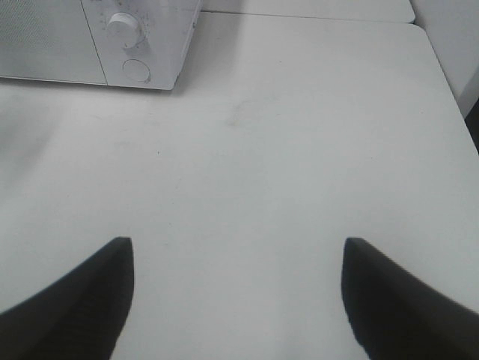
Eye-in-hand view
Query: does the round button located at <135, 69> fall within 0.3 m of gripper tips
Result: nope
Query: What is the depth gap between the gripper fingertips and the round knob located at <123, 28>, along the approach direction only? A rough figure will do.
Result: Looks like 0.36 m.
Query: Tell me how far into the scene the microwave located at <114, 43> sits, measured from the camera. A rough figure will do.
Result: It's 0.47 m away.
